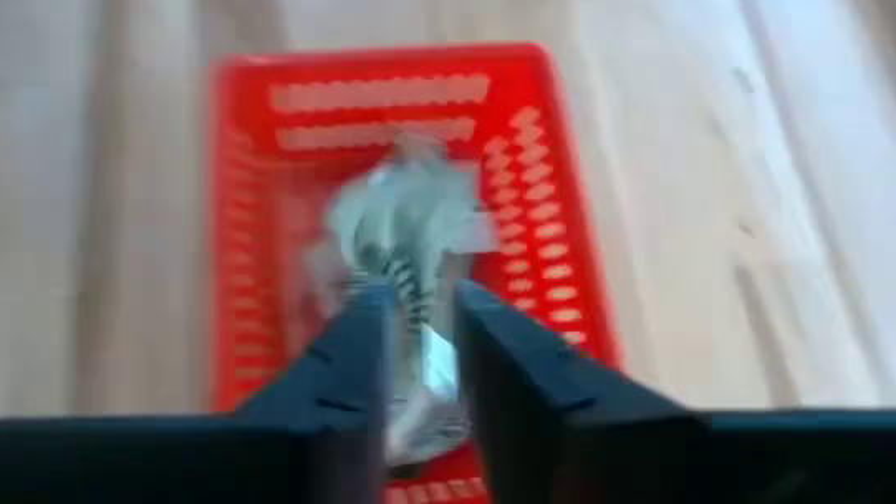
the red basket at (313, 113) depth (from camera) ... 20 cm
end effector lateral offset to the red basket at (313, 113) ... Left 3 cm
